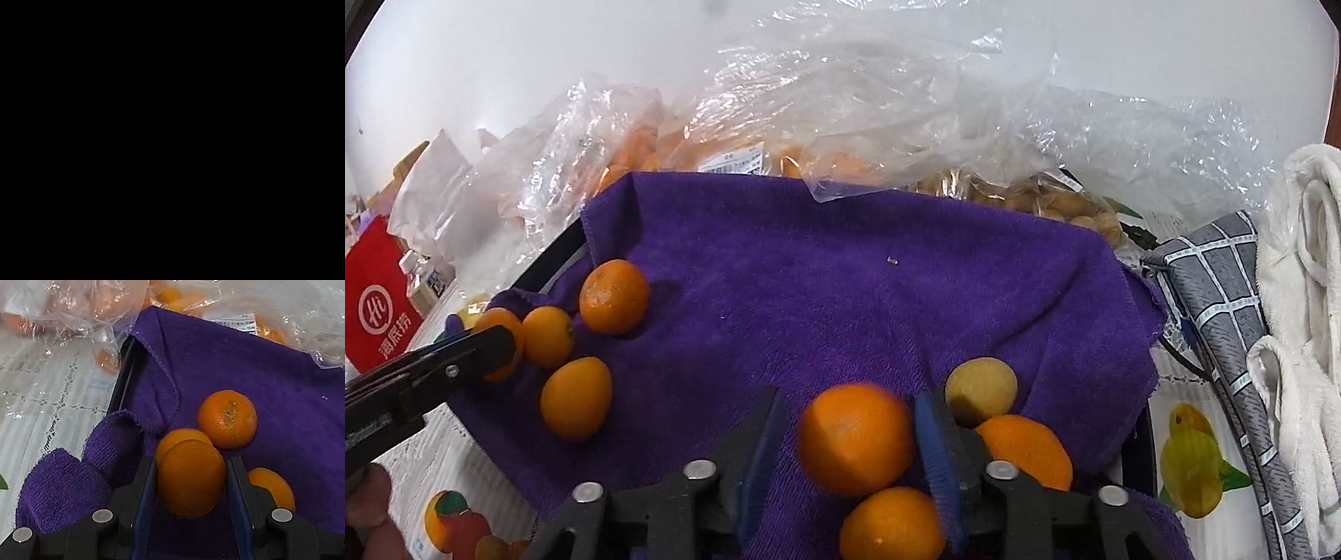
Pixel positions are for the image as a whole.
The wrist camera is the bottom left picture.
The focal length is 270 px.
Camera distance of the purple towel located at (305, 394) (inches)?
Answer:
~10.1 inches
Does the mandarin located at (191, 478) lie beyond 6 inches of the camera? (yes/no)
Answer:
No
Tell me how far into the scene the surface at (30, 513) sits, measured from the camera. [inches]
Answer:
~3.9 inches
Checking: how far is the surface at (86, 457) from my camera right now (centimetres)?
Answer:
~12.0 centimetres
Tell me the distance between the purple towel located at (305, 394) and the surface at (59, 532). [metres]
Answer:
~0.257 metres
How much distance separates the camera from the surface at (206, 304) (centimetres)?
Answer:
~24.0 centimetres
